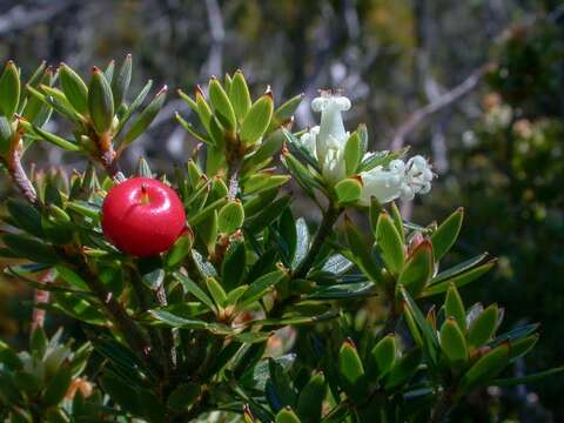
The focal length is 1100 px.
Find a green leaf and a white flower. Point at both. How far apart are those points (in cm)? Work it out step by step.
Green leaf: pixel (460, 279), depth ≈ 13.1 cm
White flower: pixel (329, 135), depth ≈ 13.9 cm
Difference in the image plane ≈ 2.3 cm
Depth difference = 13.9 - 13.1 = 0.8 cm
Straight-line distance = sqrt(difference in the image plane^2 + depth difference^2) = sqrt(2.3^2 + 0.8^2) = 2.4 cm
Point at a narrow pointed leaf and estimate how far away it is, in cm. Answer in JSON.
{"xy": [100, 101], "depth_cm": 13.4}
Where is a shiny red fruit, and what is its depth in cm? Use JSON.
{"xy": [142, 216], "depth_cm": 12.4}
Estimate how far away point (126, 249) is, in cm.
12.8
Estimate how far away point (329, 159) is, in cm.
13.6
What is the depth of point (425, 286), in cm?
13.2
